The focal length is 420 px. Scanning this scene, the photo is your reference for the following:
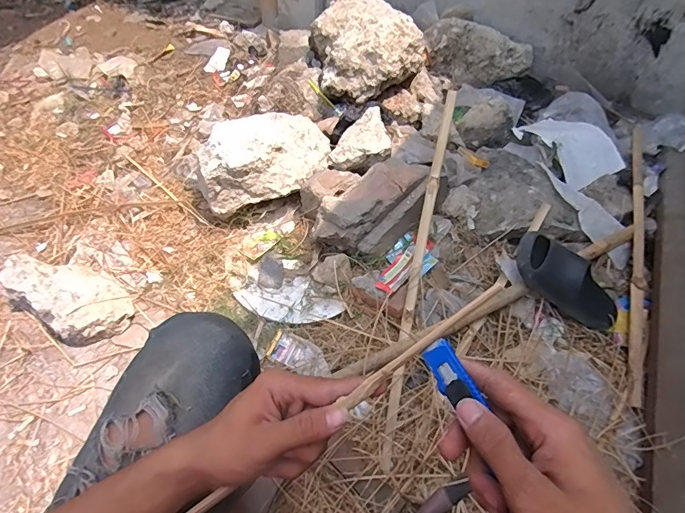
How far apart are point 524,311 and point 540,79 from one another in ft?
2.599

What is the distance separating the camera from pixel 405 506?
0.733 m

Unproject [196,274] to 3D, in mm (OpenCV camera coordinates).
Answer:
(-372, 45, 1049)

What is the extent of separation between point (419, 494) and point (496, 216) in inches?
26.66

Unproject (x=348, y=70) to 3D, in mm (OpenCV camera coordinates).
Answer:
(16, -545, 1222)

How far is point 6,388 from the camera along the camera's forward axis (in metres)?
0.877

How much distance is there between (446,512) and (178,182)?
3.437ft

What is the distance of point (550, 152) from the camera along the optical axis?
3.829 ft

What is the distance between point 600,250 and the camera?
1.024 m

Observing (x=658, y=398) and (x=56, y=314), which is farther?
(x=56, y=314)

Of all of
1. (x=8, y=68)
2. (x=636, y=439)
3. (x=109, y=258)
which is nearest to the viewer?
(x=636, y=439)

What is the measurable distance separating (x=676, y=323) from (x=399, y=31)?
0.983 meters

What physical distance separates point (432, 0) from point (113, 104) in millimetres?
1134

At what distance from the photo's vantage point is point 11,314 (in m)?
0.969

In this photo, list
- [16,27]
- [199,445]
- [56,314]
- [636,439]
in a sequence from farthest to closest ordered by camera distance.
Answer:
1. [16,27]
2. [56,314]
3. [636,439]
4. [199,445]

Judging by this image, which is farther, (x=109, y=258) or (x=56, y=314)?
(x=109, y=258)

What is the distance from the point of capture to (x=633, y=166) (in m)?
1.190

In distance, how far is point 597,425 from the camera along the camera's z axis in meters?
0.804

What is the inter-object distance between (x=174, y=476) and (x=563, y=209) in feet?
3.552

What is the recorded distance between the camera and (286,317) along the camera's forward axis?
3.181 feet

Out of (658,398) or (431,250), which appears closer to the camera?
(658,398)

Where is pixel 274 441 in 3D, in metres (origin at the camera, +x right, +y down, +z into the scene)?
(-0.049, 0.132, 0.298)

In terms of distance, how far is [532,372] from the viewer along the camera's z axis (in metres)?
0.872
